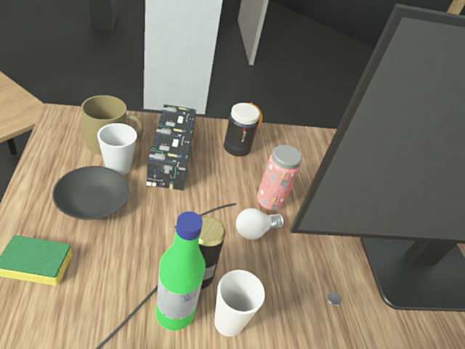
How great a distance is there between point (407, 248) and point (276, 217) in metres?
0.283

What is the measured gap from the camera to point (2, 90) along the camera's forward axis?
1.456 metres

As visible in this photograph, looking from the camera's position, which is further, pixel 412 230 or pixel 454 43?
pixel 412 230

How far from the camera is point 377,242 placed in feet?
2.489

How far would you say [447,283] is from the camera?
2.350 feet

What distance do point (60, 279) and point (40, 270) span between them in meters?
0.037

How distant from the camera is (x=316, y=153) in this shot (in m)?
0.948

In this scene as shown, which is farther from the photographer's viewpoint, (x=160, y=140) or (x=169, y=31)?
(x=169, y=31)

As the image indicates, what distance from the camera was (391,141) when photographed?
48.9 cm

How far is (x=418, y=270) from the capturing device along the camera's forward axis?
2.381 feet

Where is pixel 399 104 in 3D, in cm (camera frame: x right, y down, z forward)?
(19.9, -8.4, 44.8)

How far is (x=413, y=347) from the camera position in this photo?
62.2 cm

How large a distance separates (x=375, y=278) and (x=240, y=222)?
10.74 inches

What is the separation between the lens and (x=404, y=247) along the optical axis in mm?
762

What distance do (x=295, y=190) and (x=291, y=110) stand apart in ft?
6.006

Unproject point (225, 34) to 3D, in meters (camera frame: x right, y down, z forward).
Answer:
(-0.060, -1.212, 3.249)

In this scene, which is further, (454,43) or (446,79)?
(446,79)
